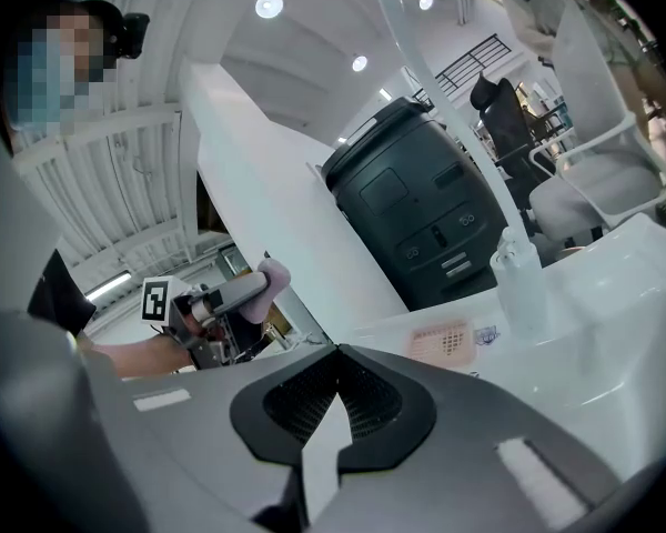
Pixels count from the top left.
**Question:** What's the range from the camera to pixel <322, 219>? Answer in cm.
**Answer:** 56 cm

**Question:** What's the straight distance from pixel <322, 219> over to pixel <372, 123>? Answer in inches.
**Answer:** 15 in

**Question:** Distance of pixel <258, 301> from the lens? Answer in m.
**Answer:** 0.21 m

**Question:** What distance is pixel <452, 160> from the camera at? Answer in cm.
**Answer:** 43 cm

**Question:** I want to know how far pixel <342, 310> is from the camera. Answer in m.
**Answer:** 0.50 m

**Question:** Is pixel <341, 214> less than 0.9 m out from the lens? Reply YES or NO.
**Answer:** YES

